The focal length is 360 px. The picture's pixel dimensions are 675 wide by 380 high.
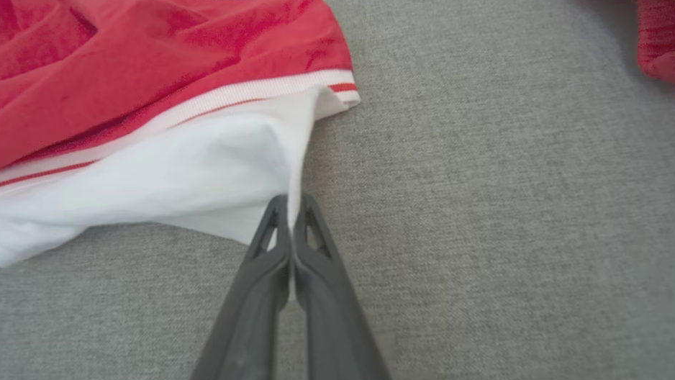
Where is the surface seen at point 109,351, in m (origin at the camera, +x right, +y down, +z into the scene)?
(-0.081, 0.058, 0.116)

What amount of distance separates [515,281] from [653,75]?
0.336 feet

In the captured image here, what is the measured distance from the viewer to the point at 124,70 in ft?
0.46

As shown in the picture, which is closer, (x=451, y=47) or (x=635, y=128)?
(x=635, y=128)

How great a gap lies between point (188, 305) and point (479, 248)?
0.10 metres

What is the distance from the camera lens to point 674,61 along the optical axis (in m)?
0.14

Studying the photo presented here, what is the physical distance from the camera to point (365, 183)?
137 millimetres

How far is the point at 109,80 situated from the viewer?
0.14 meters

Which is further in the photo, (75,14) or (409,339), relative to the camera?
(75,14)

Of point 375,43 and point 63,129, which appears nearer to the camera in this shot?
point 63,129

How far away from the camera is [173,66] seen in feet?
0.49

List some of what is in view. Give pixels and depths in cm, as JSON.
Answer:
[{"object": "white cuff", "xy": [216, 183], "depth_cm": 12.0}]

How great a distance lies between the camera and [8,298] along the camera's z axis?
4.89 inches

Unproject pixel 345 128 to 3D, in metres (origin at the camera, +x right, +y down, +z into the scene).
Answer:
(0.003, -0.026, 0.148)

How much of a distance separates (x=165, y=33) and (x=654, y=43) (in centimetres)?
20.4

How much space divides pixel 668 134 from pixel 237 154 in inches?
6.42

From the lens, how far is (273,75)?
151mm

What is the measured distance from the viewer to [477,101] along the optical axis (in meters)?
0.15
